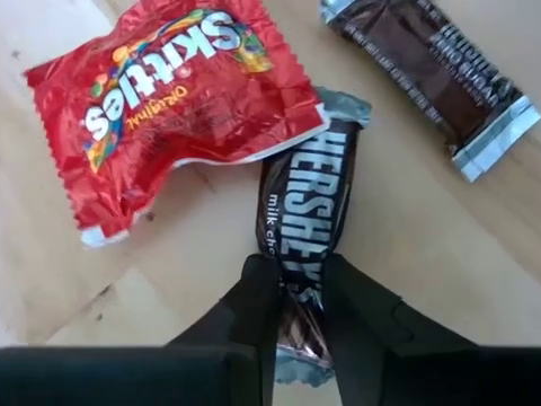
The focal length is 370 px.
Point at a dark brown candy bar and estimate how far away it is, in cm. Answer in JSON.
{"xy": [469, 99], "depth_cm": 11.1}
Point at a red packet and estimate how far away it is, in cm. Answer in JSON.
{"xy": [184, 90], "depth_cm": 10.2}
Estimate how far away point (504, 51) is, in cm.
12.0
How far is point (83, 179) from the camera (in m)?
0.105
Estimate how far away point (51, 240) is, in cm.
11.7
